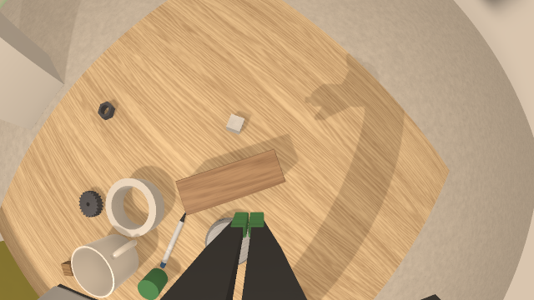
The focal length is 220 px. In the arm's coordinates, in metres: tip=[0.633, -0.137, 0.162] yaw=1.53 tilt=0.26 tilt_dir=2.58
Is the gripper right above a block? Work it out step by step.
Block: at (230, 182)
Spot straight below the gripper: (239, 196)
Error right in the picture ≈ -0.015 m
Error up in the picture ≈ 0.025 m
Picture right, in the arm's axes = (cos(yaw), sin(yaw)) = (cos(1.53), sin(1.53)) = (0.041, 0.999)
Picture up, in the arm's axes = (-sin(yaw), cos(yaw)) = (-0.999, 0.041)
Move = error right × picture right + error up × picture up = -0.015 × (0.041, 0.999) + 0.025 × (-0.999, 0.041) = (-0.026, -0.014) m
New position = tip + move = (0.633, -0.137) + (-0.026, -0.014) = (0.607, -0.151) m
Distance to move = √((-0.026)² + (-0.014)²) = 0.030 m
Lined up (within 0.02 m)? 0.030 ≥ 0.02, so no
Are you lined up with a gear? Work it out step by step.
Gear: at (91, 203)
Spot straight below the gripper: (239, 196)
Error right in the picture ≈ -0.297 m
Error up in the picture ≈ -0.025 m
Picture right, in the arm's axes = (cos(yaw), sin(yaw)) = (cos(1.53), sin(1.53)) = (0.041, 0.999)
Picture up, in the arm's axes = (-sin(yaw), cos(yaw)) = (-0.999, 0.041)
Move = error right × picture right + error up × picture up = -0.297 × (0.041, 0.999) + (-0.025) × (-0.999, 0.041) = (0.013, -0.298) m
New position = tip + move = (0.633, -0.137) + (0.013, -0.298) = (0.646, -0.435) m
Distance to move = √(0.013² + (-0.298)²) = 0.298 m
Lined up (within 0.02 m)? 0.298 ≥ 0.02, so no
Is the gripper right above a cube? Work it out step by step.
Cube: at (235, 124)
Spot straight below the gripper: (239, 196)
Error right in the picture ≈ -0.008 m
Error up in the picture ≈ 0.127 m
Picture right, in the arm's axes = (cos(yaw), sin(yaw)) = (cos(1.53), sin(1.53)) = (0.041, 0.999)
Picture up, in the arm's axes = (-sin(yaw), cos(yaw)) = (-0.999, 0.041)
Move = error right × picture right + error up × picture up = -0.008 × (0.041, 0.999) + 0.127 × (-0.999, 0.041) = (-0.127, -0.003) m
New position = tip + move = (0.633, -0.137) + (-0.127, -0.003) = (0.506, -0.140) m
Distance to move = √((-0.127)² + (-0.003)²) = 0.127 m
Lined up (within 0.02 m)? 0.127 ≥ 0.02, so no
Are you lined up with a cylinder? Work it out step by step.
Cylinder: at (153, 284)
Spot straight below the gripper: (239, 196)
Error right in the picture ≈ -0.154 m
Error up in the picture ≈ -0.152 m
Picture right, in the arm's axes = (cos(yaw), sin(yaw)) = (cos(1.53), sin(1.53)) = (0.041, 0.999)
Picture up, in the arm's axes = (-sin(yaw), cos(yaw)) = (-0.999, 0.041)
Move = error right × picture right + error up × picture up = -0.154 × (0.041, 0.999) + (-0.152) × (-0.999, 0.041) = (0.146, -0.160) m
New position = tip + move = (0.633, -0.137) + (0.146, -0.160) = (0.779, -0.297) m
Distance to move = √(0.146² + (-0.160)²) = 0.217 m
Lined up (within 0.02 m)? 0.217 ≥ 0.02, so no
